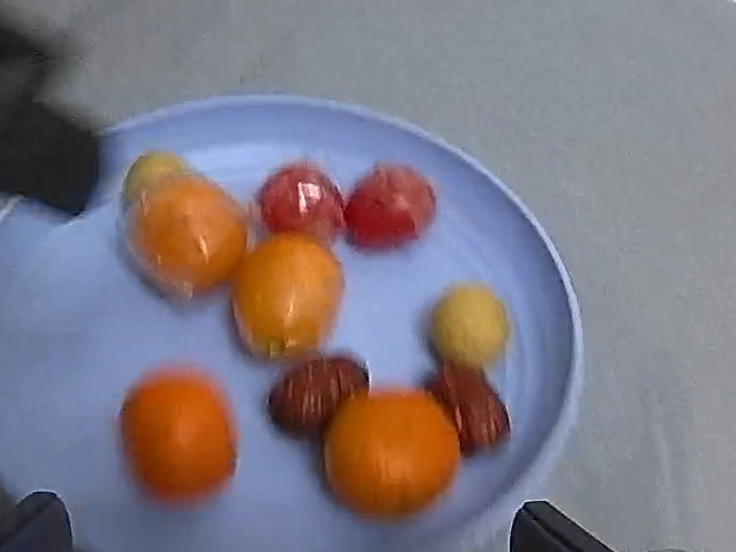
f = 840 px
Would turning the camera to the right make the round blue plate at x=33, y=347 drift toward the edge of the frame? yes
If the round blue plate at x=33, y=347 and the fruit at x=287, y=293 were moved into a crowded drawer, which would need the larger clear patch, the fruit at x=287, y=293 or the round blue plate at x=33, y=347? the round blue plate
With sorted(objs, key=lambda o: -o.x), would the round blue plate at x=33, y=347 appear before or after a detection at the image's centre column? after
